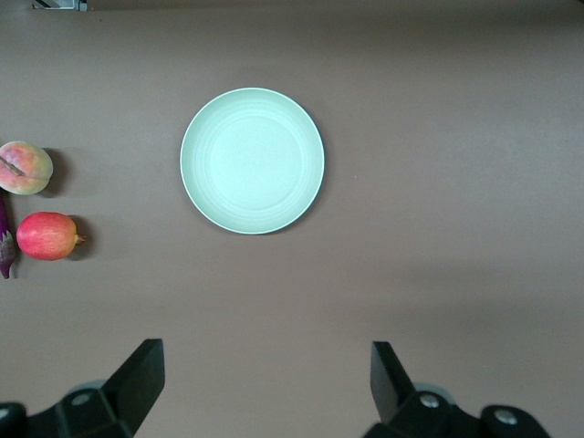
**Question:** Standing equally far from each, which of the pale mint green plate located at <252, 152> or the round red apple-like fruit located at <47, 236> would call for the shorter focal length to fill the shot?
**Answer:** the pale mint green plate

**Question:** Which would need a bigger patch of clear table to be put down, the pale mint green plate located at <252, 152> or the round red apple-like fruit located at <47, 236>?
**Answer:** the pale mint green plate

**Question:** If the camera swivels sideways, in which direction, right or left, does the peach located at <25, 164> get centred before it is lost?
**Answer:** left

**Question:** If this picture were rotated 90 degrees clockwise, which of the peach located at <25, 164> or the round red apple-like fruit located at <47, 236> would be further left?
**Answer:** the round red apple-like fruit

